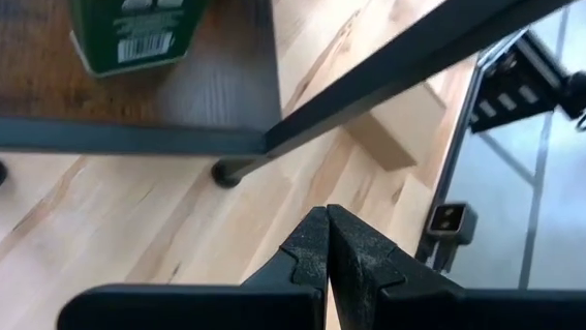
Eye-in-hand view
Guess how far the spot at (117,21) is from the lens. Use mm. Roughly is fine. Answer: 155
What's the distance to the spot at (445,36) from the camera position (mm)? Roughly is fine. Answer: 106
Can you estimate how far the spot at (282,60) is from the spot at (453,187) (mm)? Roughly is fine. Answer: 301
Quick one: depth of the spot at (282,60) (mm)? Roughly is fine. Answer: 388
